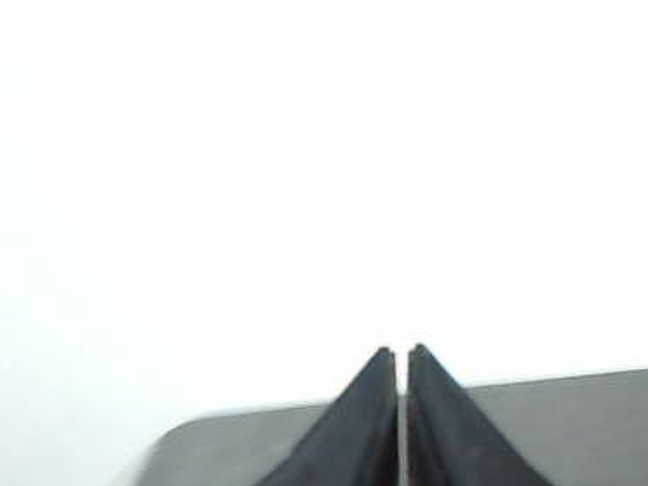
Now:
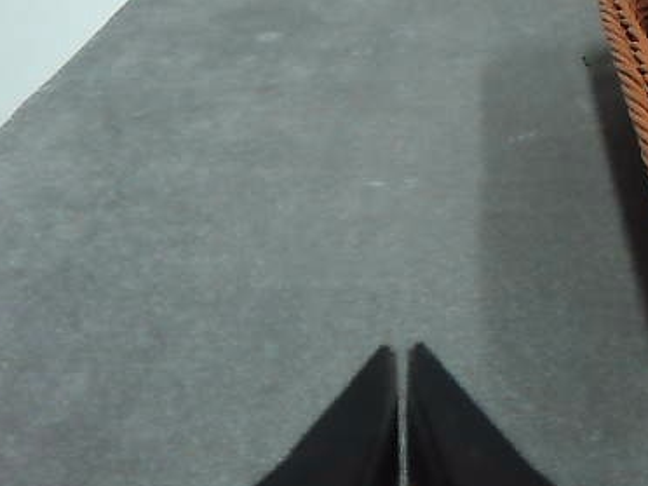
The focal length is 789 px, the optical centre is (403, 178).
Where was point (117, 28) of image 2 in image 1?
out of view
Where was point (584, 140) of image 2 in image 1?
out of view
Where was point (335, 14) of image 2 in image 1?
out of view
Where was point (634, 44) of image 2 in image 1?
out of view
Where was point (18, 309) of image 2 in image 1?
out of view
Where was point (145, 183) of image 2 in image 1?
out of view
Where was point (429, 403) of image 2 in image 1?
on the gripper
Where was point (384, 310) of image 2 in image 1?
out of view
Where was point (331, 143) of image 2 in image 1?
out of view
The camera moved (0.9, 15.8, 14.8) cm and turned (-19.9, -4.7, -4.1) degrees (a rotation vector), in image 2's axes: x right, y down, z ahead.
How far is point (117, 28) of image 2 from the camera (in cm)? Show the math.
Same point in image 1: out of view, so can't triangulate
Depth: about 60.7 cm
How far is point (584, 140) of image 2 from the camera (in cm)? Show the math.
Same point in image 1: out of view, so can't triangulate
Depth: about 39.5 cm
